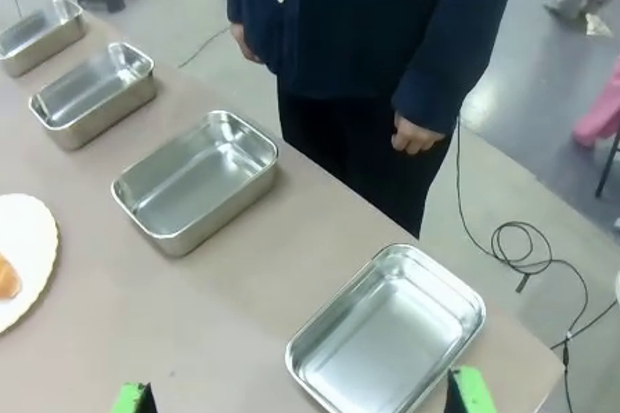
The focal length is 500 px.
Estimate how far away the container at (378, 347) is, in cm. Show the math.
Physical size ~ 18.2 cm
Edge pixels: (324, 405), (449, 272)
Size in pixels = sqrt((449 - 324)**2 + (405 - 272)**2) = 183 px
Distance = focal length * physical size / size in pixels = 500 * 18.2 / 183 = 49.7 cm
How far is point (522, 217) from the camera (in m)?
1.63
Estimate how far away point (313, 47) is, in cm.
67.4
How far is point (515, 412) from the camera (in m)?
0.46
